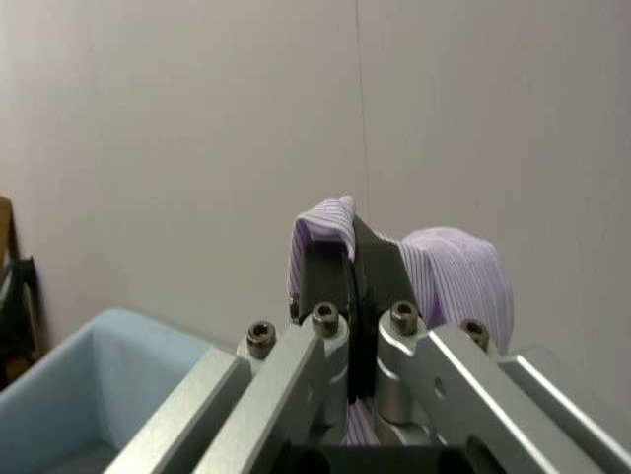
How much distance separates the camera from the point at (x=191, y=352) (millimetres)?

About 827 millimetres.

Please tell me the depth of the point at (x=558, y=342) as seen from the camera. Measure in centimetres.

About 38.7 centimetres.

